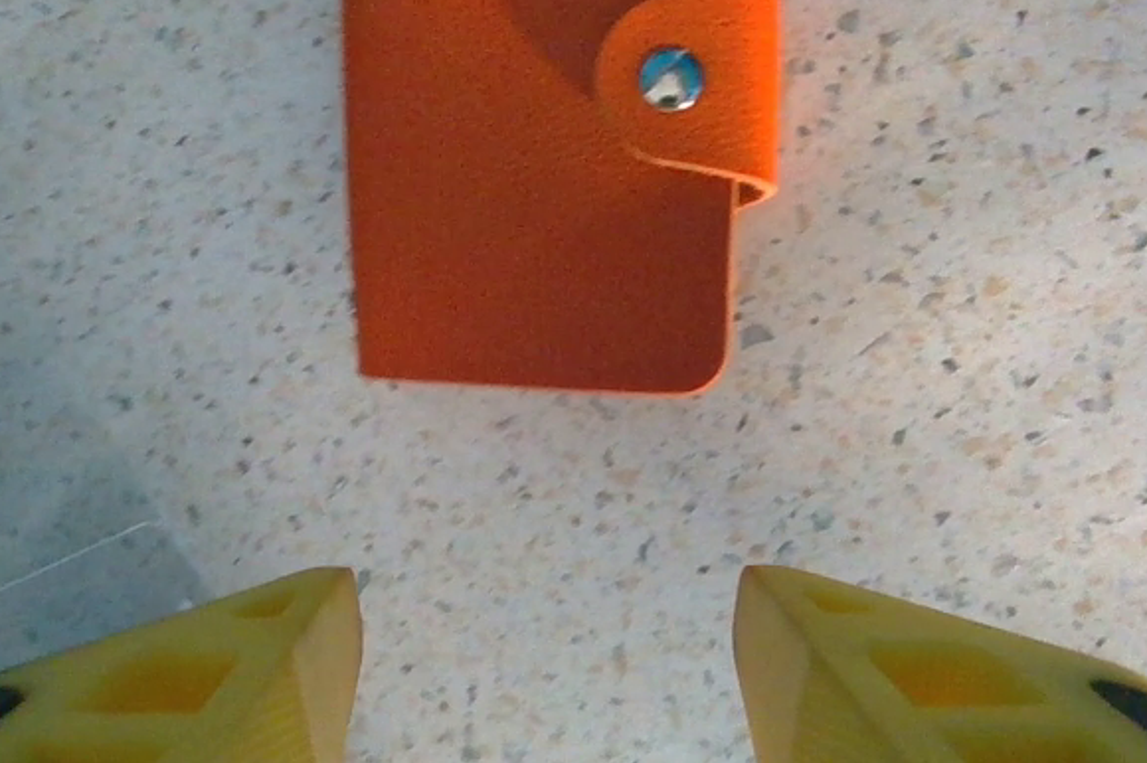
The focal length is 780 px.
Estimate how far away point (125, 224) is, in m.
0.18
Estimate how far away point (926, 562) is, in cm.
13.5
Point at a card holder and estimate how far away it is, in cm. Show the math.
Location: (532, 117)
Opposite edges: (345, 116), (780, 116)
Apparent size = 780 − 345 = 435 px
True size ≈ 7.5 cm
Distance from the camera = focal length × true size ÷ apparent size = 780 × 7.5 ÷ 435 = 13.4 cm
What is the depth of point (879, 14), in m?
0.13
